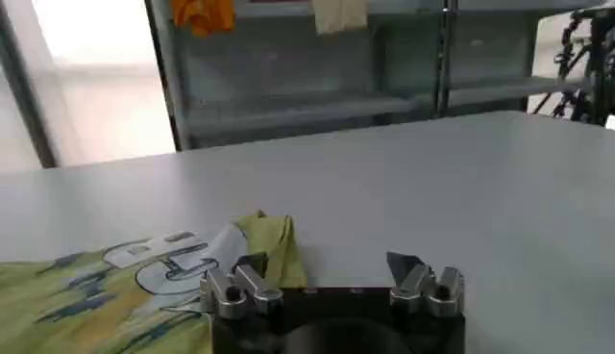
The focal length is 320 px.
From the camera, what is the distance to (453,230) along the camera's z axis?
0.30 m

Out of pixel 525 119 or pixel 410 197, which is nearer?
pixel 410 197

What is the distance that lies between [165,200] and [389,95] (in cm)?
123.3

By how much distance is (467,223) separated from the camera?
0.31 m

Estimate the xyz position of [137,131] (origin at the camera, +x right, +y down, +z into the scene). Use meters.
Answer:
(-0.854, -0.249, 1.578)

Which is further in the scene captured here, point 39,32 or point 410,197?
point 39,32

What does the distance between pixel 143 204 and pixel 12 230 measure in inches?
5.17

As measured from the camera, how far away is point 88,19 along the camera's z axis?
1.37 m

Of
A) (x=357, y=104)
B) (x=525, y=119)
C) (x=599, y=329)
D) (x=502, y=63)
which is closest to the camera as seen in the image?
(x=599, y=329)

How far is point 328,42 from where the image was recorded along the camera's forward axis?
146.4 cm

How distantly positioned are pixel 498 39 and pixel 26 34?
2254 mm

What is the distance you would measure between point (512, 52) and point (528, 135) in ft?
4.97

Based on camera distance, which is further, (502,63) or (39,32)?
(502,63)

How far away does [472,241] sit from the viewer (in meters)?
0.28

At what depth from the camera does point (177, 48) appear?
1307 mm

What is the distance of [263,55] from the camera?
1.41 metres

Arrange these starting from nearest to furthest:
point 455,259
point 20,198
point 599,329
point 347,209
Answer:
1. point 599,329
2. point 455,259
3. point 347,209
4. point 20,198

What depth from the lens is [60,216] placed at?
367mm

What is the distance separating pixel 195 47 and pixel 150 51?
0.969ft

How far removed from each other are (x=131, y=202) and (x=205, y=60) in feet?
3.69

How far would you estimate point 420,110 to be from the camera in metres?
1.30

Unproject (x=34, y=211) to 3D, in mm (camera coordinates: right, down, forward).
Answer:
(-334, 37, 383)

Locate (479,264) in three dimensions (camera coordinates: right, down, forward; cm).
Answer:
(13.8, 6.7, 25.4)
